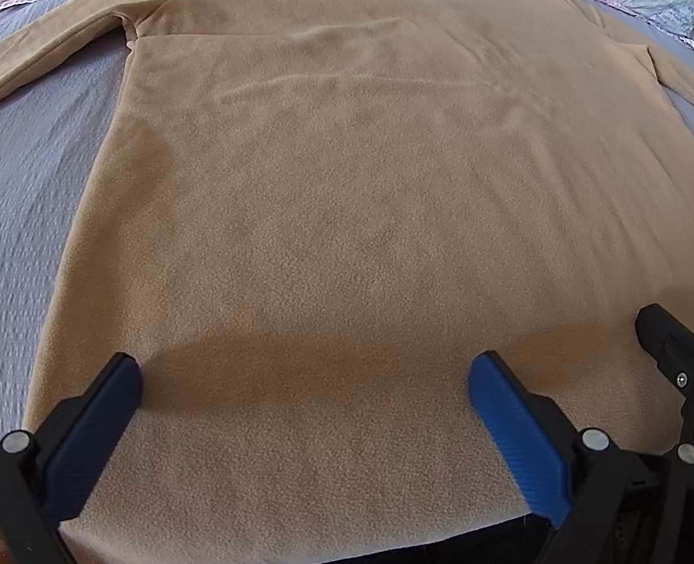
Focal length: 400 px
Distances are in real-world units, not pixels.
How far are the point at (650, 316) and the point at (619, 82) from each other? Roughly is fine.
247 mm.
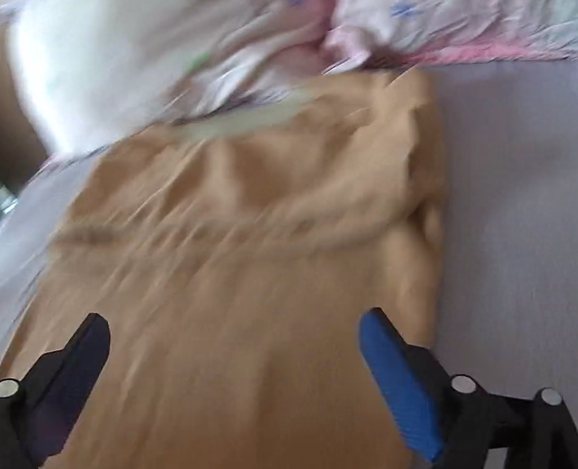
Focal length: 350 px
How far are the point at (419, 101) and the point at (250, 140) from each other? Roughly is fine.
157 mm.
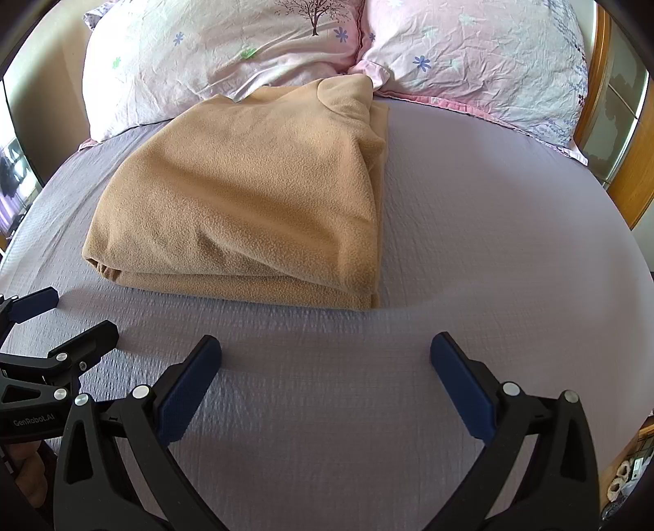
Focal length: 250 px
How far are the point at (173, 321) and the point at (384, 158) from each other? Roughly is fine.
195 mm.
